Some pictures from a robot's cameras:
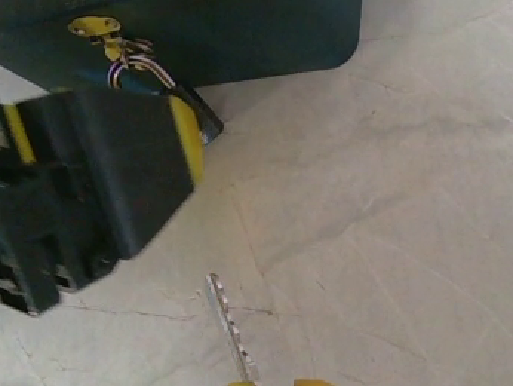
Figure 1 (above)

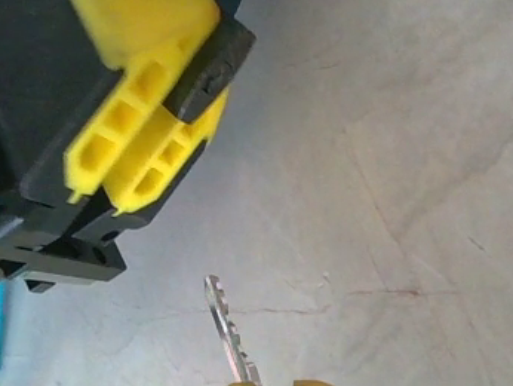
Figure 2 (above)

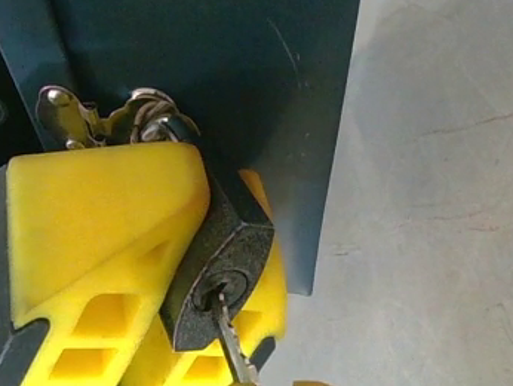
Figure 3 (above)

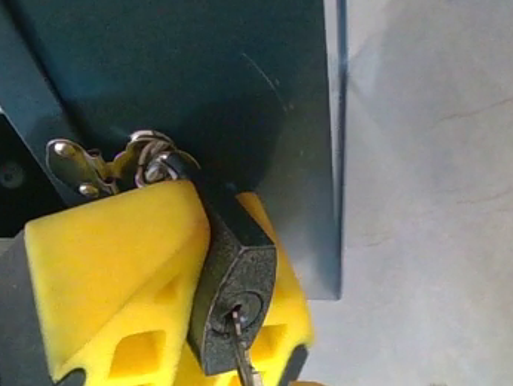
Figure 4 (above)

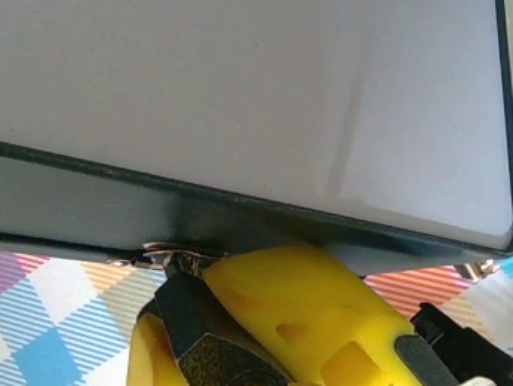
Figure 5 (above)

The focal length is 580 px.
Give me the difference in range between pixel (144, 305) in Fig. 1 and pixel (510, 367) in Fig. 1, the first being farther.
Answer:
Depth-wise, pixel (144, 305) in Fig. 1 exceeds pixel (510, 367) in Fig. 1 by 74 mm.
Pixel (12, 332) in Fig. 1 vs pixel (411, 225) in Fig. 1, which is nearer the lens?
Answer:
For pixel (12, 332) in Fig. 1 versus pixel (411, 225) in Fig. 1, closer to the camera is pixel (411, 225) in Fig. 1.
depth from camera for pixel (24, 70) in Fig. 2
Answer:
The z-distance from the camera to pixel (24, 70) in Fig. 2 is 145 mm.
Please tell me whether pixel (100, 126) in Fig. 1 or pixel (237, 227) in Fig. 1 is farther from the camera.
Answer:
As for pixel (100, 126) in Fig. 1 and pixel (237, 227) in Fig. 1, the farther away is pixel (237, 227) in Fig. 1.
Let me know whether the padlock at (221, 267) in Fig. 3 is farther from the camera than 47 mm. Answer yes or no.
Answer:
yes
